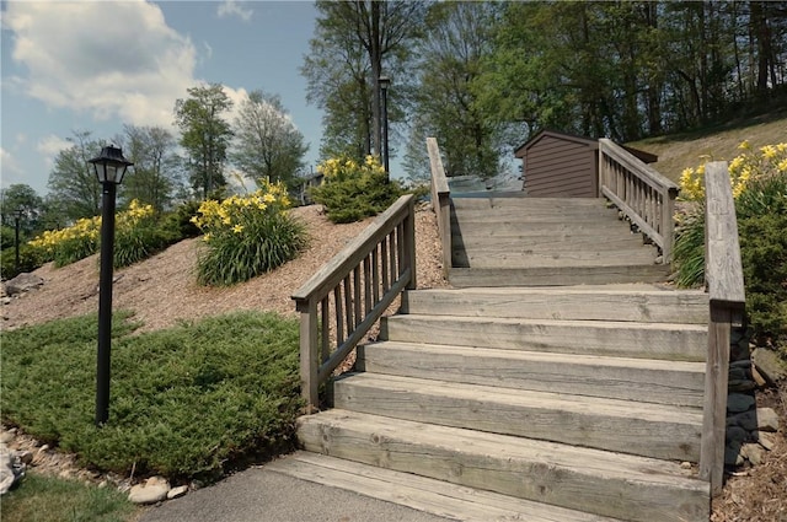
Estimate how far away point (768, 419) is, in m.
2.523
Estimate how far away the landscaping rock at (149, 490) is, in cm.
263.5
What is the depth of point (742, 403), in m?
2.645
